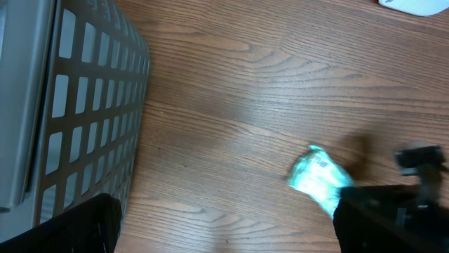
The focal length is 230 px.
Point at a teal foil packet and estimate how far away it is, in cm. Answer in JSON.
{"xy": [318, 178], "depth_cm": 35.1}
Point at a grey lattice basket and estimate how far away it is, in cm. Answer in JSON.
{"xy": [95, 69], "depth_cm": 17.1}
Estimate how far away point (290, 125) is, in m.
0.38
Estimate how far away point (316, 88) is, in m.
0.37
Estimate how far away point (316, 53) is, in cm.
35.9
